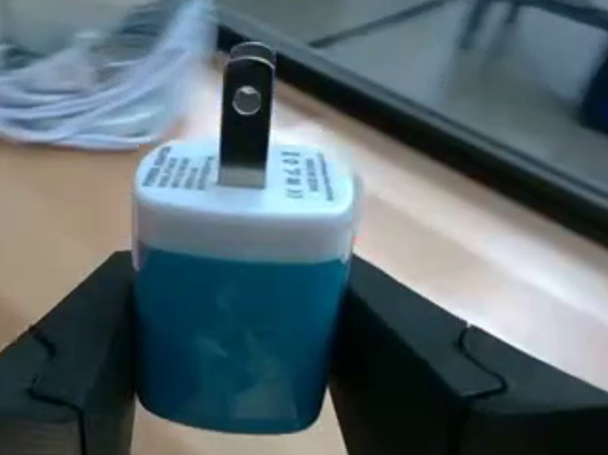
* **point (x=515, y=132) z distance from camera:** 231.6 centimetres
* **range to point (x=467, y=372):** 7.0 centimetres
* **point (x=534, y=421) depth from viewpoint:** 5.5 centimetres
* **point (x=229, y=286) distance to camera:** 8.0 centimetres
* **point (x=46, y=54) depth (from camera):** 27.9 centimetres
